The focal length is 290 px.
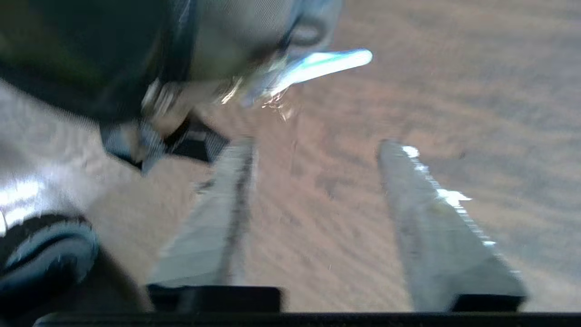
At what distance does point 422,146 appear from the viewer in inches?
8.97

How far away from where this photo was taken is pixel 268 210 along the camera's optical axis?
12.69 inches

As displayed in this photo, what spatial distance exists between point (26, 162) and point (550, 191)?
0.761m

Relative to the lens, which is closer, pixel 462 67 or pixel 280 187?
pixel 462 67

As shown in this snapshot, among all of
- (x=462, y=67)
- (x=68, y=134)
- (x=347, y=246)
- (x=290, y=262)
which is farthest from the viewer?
(x=68, y=134)

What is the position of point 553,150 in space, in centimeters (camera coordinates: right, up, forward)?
(17.6, 1.0, 19.2)

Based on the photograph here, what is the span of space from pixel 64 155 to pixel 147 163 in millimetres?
219

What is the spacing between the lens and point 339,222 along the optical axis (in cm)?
28.7

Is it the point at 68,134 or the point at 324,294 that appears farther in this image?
the point at 68,134

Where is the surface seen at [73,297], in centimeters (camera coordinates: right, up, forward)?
(-33.4, -20.4, 44.5)

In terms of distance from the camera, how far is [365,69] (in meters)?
0.225

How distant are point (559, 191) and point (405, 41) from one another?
0.150 metres

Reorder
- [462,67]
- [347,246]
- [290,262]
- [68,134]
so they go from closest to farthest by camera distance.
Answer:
[462,67] → [347,246] → [290,262] → [68,134]

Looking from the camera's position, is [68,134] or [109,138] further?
[68,134]

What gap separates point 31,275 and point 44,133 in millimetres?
221

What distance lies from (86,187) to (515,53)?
0.581 meters

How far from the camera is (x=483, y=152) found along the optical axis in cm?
21.1

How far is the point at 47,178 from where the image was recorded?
532 mm

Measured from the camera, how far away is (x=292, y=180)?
293 mm

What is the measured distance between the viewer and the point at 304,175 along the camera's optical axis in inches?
11.20

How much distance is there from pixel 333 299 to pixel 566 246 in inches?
8.50

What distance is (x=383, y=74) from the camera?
22.1cm

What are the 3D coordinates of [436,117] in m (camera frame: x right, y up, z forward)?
(0.109, 0.035, 0.216)
